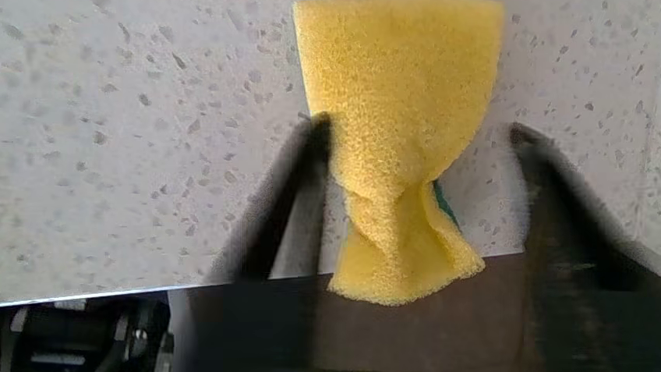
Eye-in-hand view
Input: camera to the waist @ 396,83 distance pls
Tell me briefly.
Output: The waist @ 396,83 appears at a camera distance of 13.5 cm.
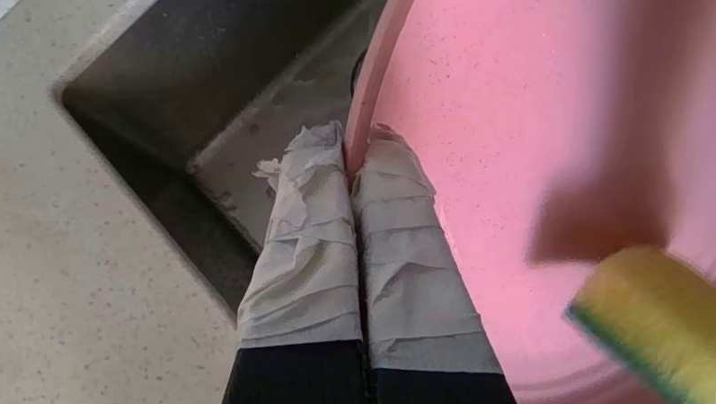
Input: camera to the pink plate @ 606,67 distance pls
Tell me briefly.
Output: The pink plate @ 606,67 appears at a camera distance of 17.4 cm.
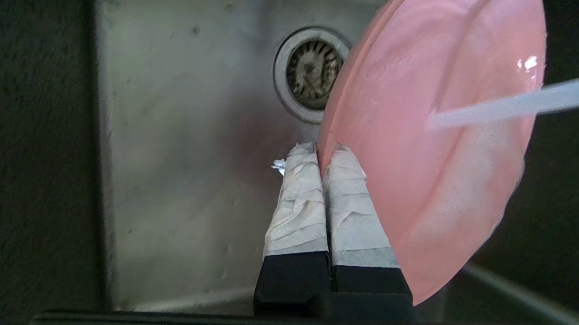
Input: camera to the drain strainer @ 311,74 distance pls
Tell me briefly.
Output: The drain strainer @ 311,74 appears at a camera distance of 39.1 cm.
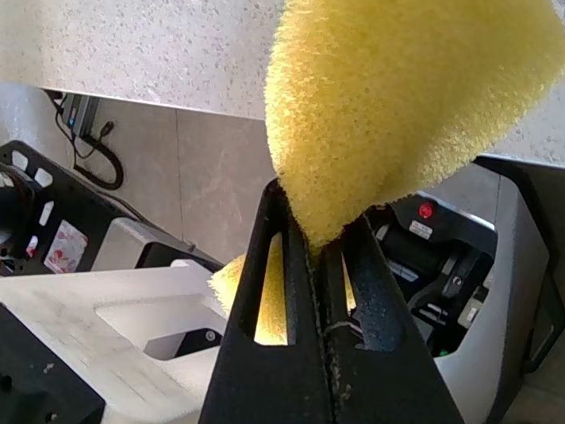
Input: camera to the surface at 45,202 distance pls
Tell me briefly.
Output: The surface at 45,202 appears at a camera distance of 58.0 cm.
